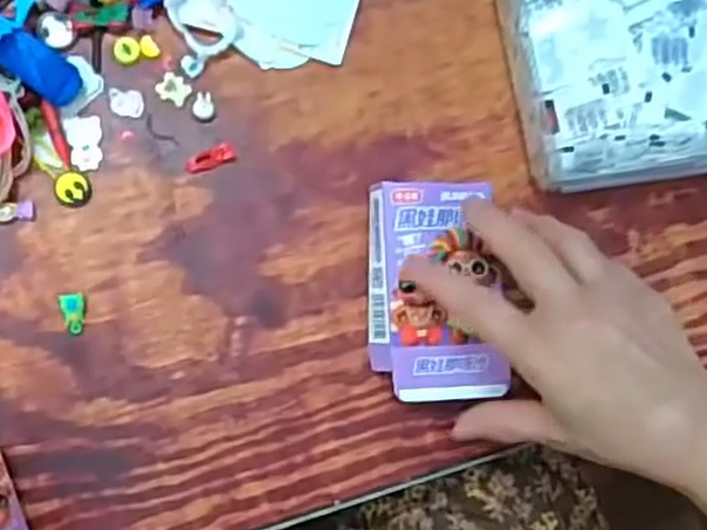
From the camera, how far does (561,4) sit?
493 mm

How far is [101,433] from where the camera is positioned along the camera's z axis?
17.42 inches

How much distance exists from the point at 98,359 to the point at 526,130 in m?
0.284

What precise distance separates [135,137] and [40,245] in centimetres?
8.2

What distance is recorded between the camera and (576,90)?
49.2 cm

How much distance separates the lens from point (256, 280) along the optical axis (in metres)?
0.471

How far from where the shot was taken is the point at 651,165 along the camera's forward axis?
0.482m

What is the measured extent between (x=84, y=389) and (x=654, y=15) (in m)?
0.387

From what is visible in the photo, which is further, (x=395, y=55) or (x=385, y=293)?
(x=395, y=55)

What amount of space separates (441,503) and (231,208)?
21.8 cm

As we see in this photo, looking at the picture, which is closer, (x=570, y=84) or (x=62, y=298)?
(x=62, y=298)

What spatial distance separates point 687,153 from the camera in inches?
19.18

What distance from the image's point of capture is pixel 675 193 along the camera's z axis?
20.41 inches

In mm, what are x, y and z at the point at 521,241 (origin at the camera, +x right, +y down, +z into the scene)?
(83, -11, 419)

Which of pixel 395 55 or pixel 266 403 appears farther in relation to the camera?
pixel 395 55

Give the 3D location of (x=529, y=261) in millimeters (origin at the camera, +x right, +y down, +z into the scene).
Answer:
(86, -1, 411)

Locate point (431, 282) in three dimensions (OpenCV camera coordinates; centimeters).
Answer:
(3.9, 1.0, 42.1)

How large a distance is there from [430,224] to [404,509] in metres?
0.178

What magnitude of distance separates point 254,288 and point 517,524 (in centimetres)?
20.9

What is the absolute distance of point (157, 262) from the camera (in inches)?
18.37

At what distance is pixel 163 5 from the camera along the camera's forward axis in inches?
19.02
